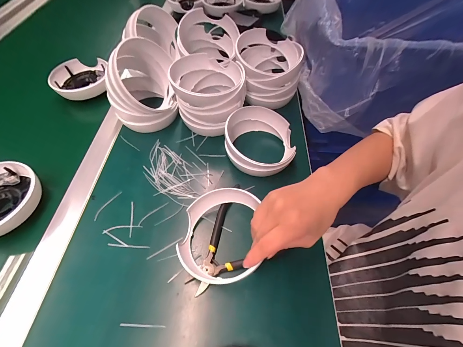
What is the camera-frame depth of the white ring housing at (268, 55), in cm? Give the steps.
Edge pixels: (235, 55), (303, 55)
True span parallel to the image plane ≈ 12.4 cm
Span in the image = 303 − 235 = 68 px
Focal length ≈ 220 px
Distance from the camera = focal length × true span / span in the image = 220 × 12.4 / 68 = 40.1 cm
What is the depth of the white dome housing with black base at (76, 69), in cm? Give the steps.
Edge pixels: (47, 79), (105, 79)
True span parallel to the image plane ≈ 11.9 cm
Span in the image = 105 − 47 = 58 px
Distance from the camera = focal length × true span / span in the image = 220 × 11.9 / 58 = 45.1 cm
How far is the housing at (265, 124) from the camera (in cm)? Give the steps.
Edge pixels: (225, 147), (296, 147)
True span parallel to the image plane ≈ 11.8 cm
Span in the image = 296 − 225 = 71 px
Distance from the camera = focal length × true span / span in the image = 220 × 11.8 / 71 = 36.6 cm
